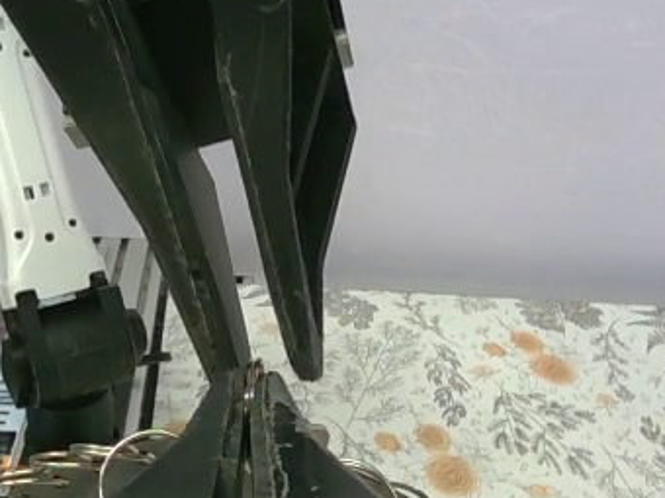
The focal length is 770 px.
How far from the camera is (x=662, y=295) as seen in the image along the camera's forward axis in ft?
2.988

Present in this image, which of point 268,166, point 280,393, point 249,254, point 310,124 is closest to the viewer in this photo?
point 280,393

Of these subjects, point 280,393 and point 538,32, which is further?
point 538,32

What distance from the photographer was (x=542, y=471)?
0.603m

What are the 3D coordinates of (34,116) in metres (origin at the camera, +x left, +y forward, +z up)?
(0.186, 0.466, 0.083)

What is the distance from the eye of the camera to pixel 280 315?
6.22 inches

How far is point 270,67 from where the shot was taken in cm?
14.8

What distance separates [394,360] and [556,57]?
0.323 meters

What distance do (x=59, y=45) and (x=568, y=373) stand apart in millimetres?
644

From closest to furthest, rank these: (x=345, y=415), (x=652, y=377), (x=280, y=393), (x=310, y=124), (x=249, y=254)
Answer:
1. (x=280, y=393)
2. (x=310, y=124)
3. (x=345, y=415)
4. (x=652, y=377)
5. (x=249, y=254)

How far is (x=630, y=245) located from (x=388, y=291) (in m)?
0.267

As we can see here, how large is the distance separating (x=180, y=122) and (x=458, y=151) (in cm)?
64.4

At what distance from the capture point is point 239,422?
0.372 ft

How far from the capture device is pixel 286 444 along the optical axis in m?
0.103

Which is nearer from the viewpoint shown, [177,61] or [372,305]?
[177,61]

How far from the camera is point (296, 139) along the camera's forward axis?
17.6 centimetres

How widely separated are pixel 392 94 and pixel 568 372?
1.006ft

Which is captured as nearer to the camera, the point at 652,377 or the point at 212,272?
the point at 212,272

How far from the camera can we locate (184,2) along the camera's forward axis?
157 millimetres

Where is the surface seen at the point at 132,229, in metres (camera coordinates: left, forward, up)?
(0.214, 0.803, 0.021)

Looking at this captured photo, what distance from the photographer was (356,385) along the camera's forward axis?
2.169 feet

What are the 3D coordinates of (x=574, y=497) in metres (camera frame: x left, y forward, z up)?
(-0.181, 0.586, -0.187)

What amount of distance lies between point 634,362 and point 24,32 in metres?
0.706
